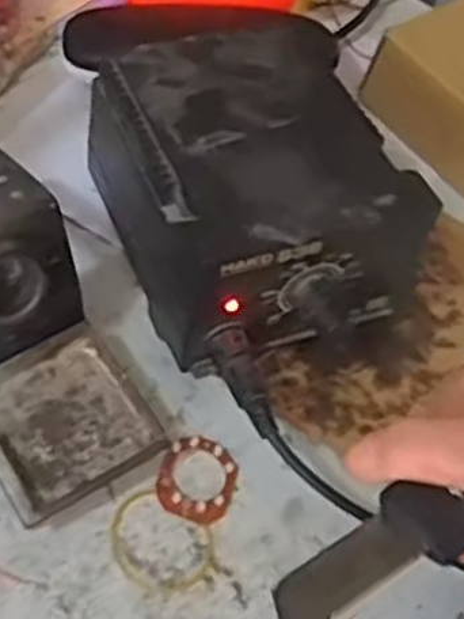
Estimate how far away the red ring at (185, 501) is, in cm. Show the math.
Opposite edges: (213, 440), (180, 518)
Actual size ≈ 3.7 cm
Size in the image = sqrt((213 - 180)^2 + (518 - 440)^2) = 85 px
Focal length ≈ 950 px
Distance from the camera = focal length * actual size / size in the image = 950 * 3.7 / 85 = 41.4 cm
